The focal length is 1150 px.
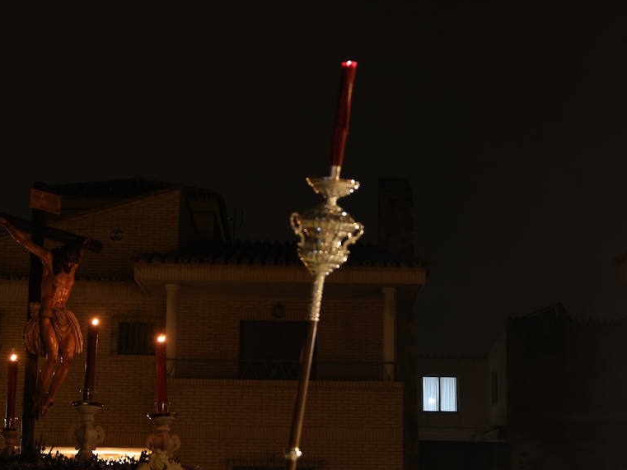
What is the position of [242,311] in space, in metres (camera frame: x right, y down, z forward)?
(-1.36, 1.47, 21.97)

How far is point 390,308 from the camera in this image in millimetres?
20973

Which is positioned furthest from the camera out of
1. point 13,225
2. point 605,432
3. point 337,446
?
point 605,432

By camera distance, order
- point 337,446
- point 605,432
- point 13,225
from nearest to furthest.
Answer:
point 13,225, point 337,446, point 605,432

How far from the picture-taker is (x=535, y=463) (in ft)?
93.2

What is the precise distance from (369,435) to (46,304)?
1009 cm

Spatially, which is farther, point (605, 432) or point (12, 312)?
point (605, 432)

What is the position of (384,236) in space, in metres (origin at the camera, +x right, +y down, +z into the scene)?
(1.48, 0.03, 23.91)

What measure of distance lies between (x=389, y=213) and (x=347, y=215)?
1997 centimetres

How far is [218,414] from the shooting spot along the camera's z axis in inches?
813

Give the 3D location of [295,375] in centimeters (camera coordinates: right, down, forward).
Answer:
(-34, 261, 2124)

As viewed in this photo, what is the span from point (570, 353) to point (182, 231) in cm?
1143

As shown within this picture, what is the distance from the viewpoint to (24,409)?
11.4 metres

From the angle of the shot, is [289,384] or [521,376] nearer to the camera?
[289,384]

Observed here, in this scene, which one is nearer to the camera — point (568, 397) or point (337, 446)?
point (337, 446)

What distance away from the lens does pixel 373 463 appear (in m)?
20.4

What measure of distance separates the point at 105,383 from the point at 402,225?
22.6ft

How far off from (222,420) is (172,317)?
2148 millimetres

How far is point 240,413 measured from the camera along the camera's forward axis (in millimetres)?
20665

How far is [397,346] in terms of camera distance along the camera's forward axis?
22.4 meters

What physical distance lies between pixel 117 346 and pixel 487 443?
1099cm

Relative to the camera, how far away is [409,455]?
2156 centimetres

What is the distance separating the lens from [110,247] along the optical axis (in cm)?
2235
